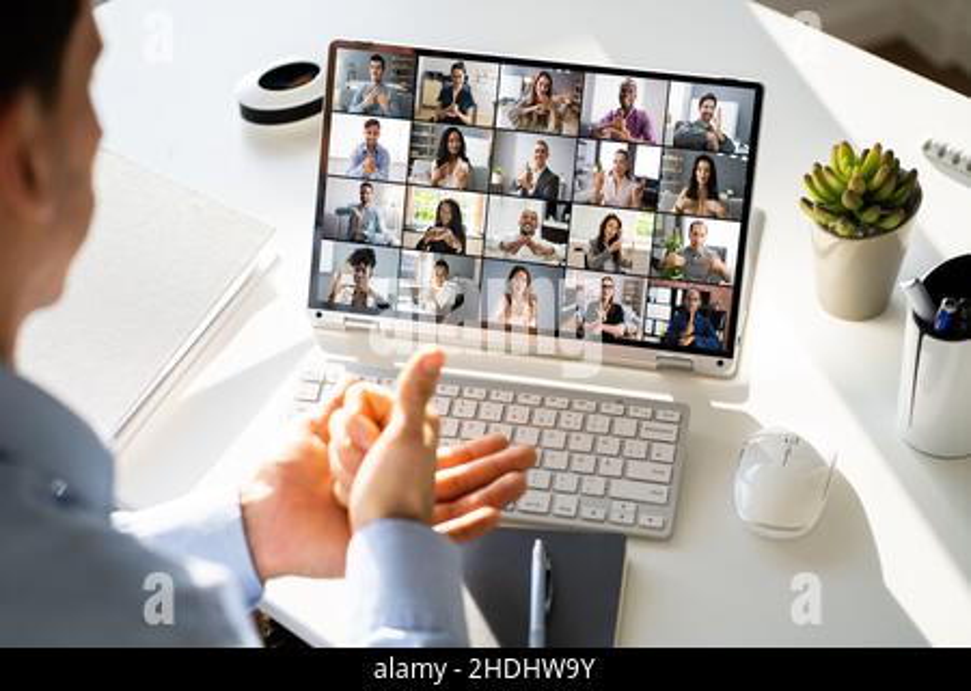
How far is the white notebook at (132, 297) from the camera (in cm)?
152.6
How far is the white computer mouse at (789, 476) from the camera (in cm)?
130.9
